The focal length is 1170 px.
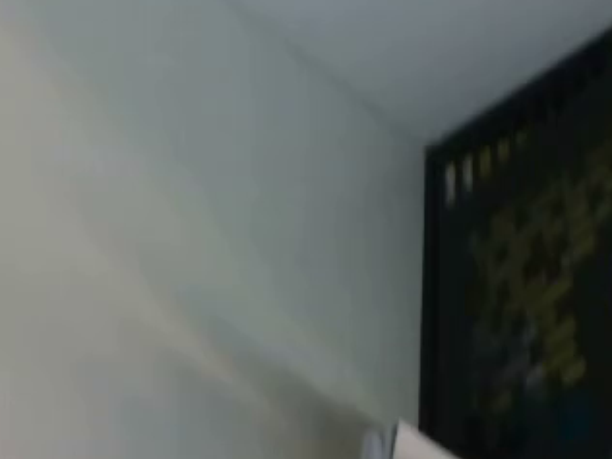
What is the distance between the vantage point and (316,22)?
24.21 inches

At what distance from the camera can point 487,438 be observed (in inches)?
20.19

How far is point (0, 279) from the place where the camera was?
1.342ft

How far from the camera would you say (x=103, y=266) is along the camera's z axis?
17.71 inches

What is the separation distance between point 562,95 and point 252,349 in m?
0.24

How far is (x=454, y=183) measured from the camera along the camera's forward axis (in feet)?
2.11

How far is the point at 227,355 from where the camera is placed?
0.47 meters

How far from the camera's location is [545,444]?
487mm

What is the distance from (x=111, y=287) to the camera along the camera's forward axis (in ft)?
1.47

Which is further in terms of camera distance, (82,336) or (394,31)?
(394,31)

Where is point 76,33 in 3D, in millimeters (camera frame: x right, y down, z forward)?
(-103, -88, 521)

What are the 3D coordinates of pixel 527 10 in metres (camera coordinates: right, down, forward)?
(0.110, -0.110, 0.608)

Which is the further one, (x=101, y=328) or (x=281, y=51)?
(x=281, y=51)

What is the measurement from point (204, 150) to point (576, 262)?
0.18 m

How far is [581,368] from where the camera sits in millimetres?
505

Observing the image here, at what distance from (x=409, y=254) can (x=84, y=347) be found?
241 mm

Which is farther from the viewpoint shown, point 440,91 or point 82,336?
point 440,91

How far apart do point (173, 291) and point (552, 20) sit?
262 mm

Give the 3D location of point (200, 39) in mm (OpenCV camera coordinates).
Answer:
(-53, -96, 589)

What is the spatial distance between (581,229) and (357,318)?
111mm

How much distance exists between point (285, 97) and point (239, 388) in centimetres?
20.1
